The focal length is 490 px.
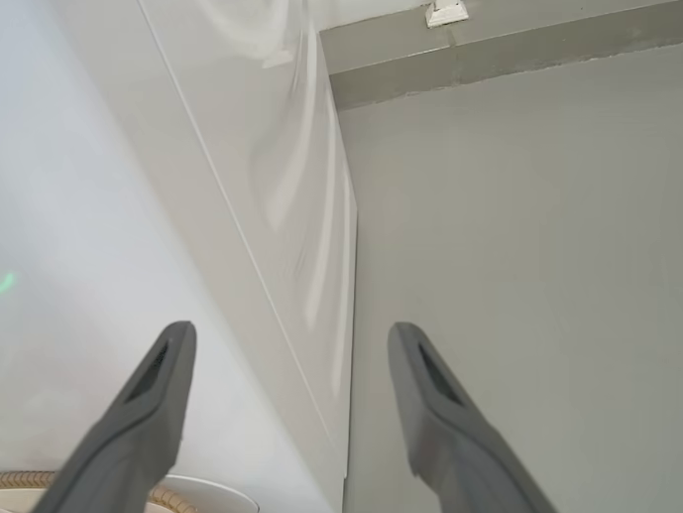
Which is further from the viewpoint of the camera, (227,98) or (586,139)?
(586,139)

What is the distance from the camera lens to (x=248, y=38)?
0.860 feet

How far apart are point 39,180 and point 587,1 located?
92.7 centimetres

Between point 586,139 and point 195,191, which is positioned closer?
point 195,191

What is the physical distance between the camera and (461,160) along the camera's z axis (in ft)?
2.320

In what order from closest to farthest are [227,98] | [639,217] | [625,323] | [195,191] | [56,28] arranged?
[56,28] < [195,191] < [227,98] < [625,323] < [639,217]

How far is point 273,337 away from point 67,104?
0.522ft

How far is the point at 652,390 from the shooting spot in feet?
1.419

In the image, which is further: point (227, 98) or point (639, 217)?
point (639, 217)

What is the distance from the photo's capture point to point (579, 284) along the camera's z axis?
0.525 meters

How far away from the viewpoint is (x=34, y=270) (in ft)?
0.560

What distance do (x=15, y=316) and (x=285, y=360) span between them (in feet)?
0.460

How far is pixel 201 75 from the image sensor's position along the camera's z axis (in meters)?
0.195

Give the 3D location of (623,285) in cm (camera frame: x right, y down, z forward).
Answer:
(27.4, 2.9, 51.4)

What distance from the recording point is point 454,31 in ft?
2.786

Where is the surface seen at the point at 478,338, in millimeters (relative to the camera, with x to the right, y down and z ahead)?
(131, 81, 498)

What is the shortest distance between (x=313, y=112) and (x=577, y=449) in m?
0.352

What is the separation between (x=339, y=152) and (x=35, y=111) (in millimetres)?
459

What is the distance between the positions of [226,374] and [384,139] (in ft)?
2.046

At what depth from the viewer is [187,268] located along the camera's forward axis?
171 mm

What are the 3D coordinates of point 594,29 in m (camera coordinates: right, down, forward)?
(0.389, -0.353, 0.800)

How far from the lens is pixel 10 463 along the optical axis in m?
0.311

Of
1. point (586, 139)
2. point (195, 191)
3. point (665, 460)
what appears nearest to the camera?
point (195, 191)
